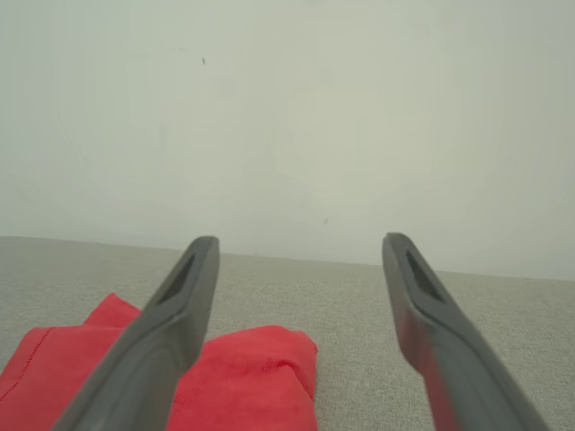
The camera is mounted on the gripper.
Query: Camera-wise, pixel <367, 223> or pixel <25, 233>, which is closer?
a) pixel <367, 223>
b) pixel <25, 233>
Result: a
Query: Estimate the true distance between pixel <25, 233> and pixel <73, 282>.
a) 45.8 centimeters
b) 80.8 centimeters
c) 142.4 centimeters
Result: a
Query: Give me the direct distance from pixel <399, 172> to pixel <367, 223>.
a) 19.0 centimeters
b) 9.2 centimeters
Result: b
Query: What distance separates pixel <73, 282> from the camera?
a) 33.1 centimeters
b) 65.5 centimeters
c) 46.6 centimeters
d) 23.6 centimeters
Result: c
Query: Checking: how far is pixel <399, 172> from my camera right now?
a) 209.2 centimeters
b) 111.8 centimeters
c) 59.8 centimeters
Result: c
Query: Along the viewing direction, how far away is pixel <244, 420>?
a) 23.7 centimeters
b) 45.9 centimeters
c) 12.2 centimeters
d) 88.8 centimeters
Result: a
